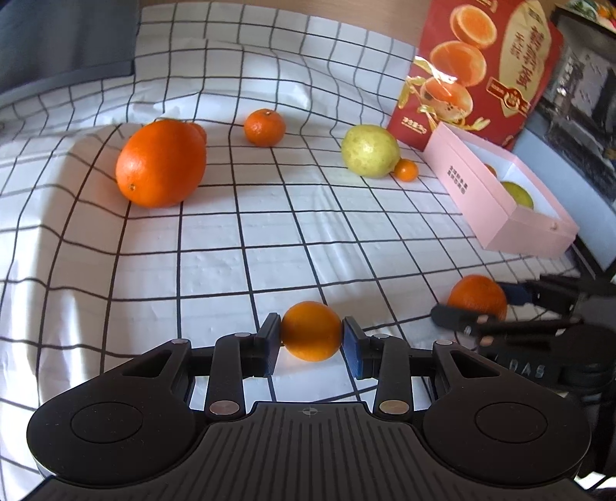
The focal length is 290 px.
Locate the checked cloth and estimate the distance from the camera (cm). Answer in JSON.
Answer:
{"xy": [215, 246], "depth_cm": 20.3}

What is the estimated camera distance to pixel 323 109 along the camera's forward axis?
1.173 ft

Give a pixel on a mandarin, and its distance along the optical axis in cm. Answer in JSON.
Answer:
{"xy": [265, 127], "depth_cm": 29.2}

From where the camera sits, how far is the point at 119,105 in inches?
10.23

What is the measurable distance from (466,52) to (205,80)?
0.37 m

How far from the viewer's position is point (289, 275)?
20.1 cm

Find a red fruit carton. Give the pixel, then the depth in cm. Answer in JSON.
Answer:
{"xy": [481, 65], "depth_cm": 30.5}

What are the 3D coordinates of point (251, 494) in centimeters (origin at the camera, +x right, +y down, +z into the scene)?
(-1.0, 4.1, 3.6)

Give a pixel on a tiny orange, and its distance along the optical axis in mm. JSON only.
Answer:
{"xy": [406, 169], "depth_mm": 322}

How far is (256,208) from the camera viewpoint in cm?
24.0

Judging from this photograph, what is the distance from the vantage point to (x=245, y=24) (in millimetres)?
300

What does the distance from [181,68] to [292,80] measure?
0.475 ft

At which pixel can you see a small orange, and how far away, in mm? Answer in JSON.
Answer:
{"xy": [311, 331], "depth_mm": 132}

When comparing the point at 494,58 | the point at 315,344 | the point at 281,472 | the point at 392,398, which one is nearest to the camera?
the point at 281,472

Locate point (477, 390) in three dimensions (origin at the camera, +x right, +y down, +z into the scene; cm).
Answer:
(4.5, 3.6, 6.0)

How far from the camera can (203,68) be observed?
0.29 meters

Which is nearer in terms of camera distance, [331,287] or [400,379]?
[400,379]

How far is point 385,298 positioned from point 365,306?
20 mm

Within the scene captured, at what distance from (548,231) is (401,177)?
0.21 m

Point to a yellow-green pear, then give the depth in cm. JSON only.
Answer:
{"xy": [370, 151], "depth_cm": 28.0}

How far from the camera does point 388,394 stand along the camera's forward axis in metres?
0.07

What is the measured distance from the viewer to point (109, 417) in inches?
1.86

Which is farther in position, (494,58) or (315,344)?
(494,58)
